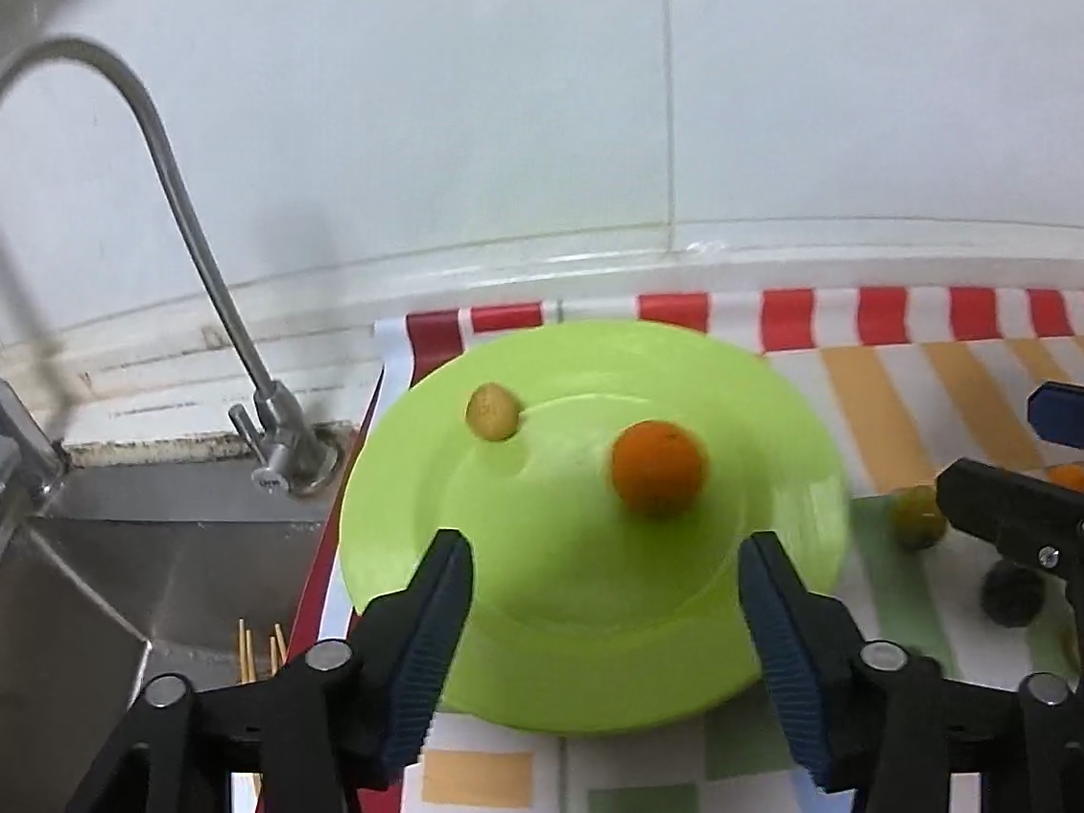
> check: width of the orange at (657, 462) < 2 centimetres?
nope
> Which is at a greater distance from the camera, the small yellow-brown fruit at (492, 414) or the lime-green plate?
the small yellow-brown fruit
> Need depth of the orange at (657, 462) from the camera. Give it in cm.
22.9 centimetres
